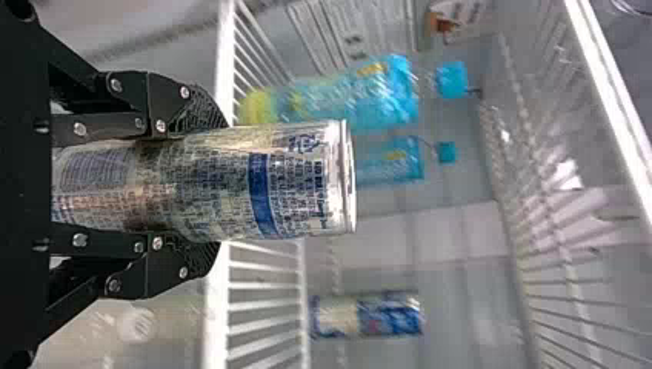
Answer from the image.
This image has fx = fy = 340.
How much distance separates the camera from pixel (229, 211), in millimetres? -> Approximately 144 millimetres.
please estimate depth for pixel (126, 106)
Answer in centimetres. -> 12.6 centimetres from the camera.
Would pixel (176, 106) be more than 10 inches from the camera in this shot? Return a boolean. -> False
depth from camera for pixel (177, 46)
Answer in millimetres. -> The camera is 423 millimetres from pixel (177, 46).
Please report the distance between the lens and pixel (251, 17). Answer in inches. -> Depth: 14.6 inches.
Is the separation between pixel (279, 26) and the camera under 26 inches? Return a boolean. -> True
